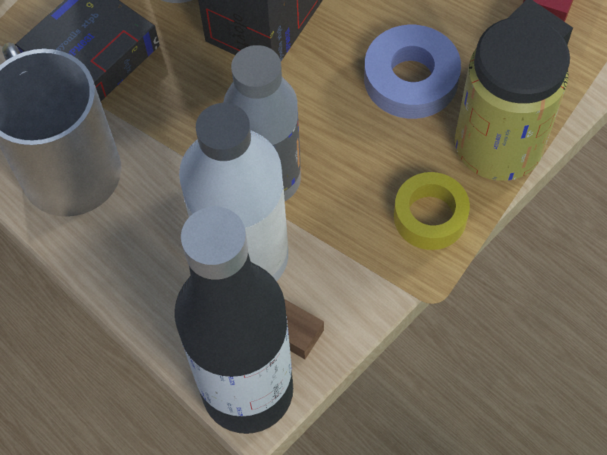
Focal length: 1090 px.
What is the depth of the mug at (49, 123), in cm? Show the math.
Real size ≈ 12.1 cm
Endpoints: (24, 51), (81, 214)
Apparent size = √((81 − 24)² + (214 − 51)²) = 173 px
Distance from the camera = focal length × real size / apparent size = 1090 × 12.1 / 173 = 76.2 cm
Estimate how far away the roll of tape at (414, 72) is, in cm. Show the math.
Real size ≈ 6.9 cm
Endpoints: (364, 72), (460, 72)
Apparent size = 460 − 364 = 96 px
Distance from the camera = focal length × real size / apparent size = 1090 × 6.9 / 96 = 78.3 cm
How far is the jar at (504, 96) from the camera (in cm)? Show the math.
Real size ≈ 6.1 cm
Endpoints: (465, 83), (556, 113)
Apparent size = √((556 − 465)² + (113 − 83)²) = 96 px
Distance from the camera = focal length × real size / apparent size = 1090 × 6.1 / 96 = 69.3 cm
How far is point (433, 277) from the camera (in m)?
0.745
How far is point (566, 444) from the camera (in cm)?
162.7
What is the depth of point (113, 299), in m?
0.744
